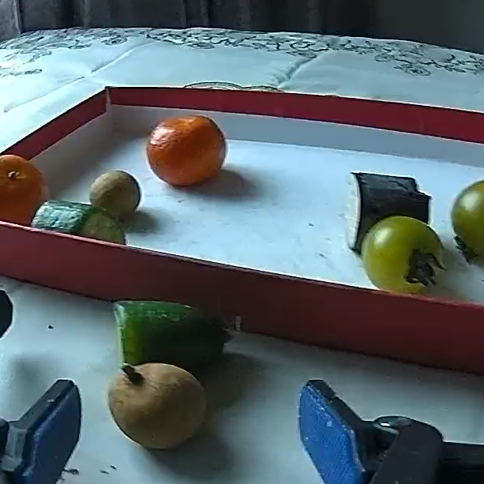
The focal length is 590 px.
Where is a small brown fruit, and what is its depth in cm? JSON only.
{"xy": [157, 404], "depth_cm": 17.4}
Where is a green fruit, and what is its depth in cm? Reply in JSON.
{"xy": [399, 248], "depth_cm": 22.5}
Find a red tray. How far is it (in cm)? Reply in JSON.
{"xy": [249, 248], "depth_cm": 28.0}
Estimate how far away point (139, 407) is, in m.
0.175
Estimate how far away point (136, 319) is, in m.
0.200
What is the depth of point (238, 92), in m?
0.381
